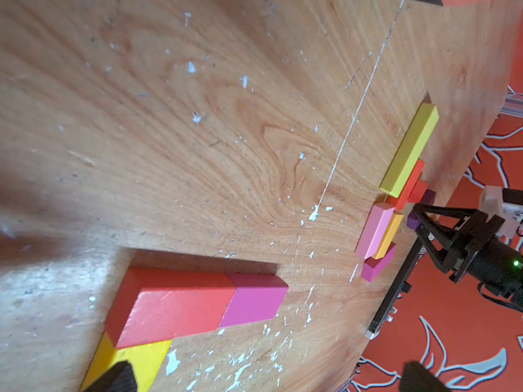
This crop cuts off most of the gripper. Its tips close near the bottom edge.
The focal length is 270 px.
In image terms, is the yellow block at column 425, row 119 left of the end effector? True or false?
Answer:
false
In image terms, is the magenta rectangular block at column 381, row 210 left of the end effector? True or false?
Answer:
false
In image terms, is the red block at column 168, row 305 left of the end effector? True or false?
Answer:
true
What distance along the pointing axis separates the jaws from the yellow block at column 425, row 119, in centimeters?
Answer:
22.0 centimeters
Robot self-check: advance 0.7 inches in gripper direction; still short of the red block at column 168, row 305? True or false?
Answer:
true
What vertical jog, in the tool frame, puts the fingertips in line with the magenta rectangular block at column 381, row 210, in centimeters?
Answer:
3.6 centimeters down
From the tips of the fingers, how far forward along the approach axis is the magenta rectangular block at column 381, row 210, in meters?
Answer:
0.204 meters
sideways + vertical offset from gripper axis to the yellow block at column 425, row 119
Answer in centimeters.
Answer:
15.8 centimeters right, 5.0 centimeters up
